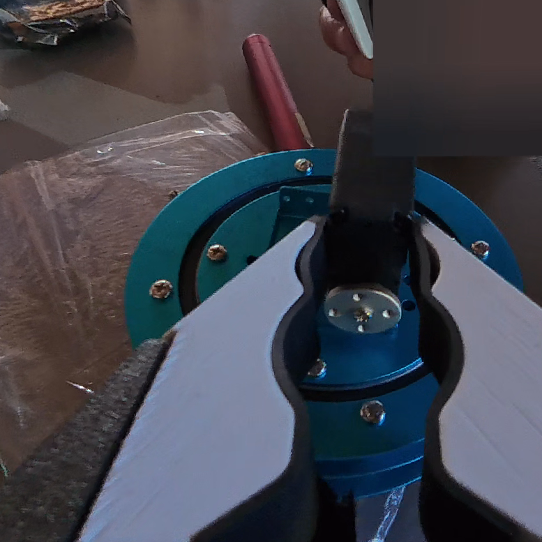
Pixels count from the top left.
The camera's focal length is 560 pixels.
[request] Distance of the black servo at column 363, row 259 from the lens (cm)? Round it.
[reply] 14cm
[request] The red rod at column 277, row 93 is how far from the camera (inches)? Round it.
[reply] 13in
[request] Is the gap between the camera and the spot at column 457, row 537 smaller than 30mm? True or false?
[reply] false
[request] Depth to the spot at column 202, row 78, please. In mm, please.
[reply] 384mm
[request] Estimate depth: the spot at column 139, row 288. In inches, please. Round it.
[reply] 7in
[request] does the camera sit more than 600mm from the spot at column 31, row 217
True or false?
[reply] false
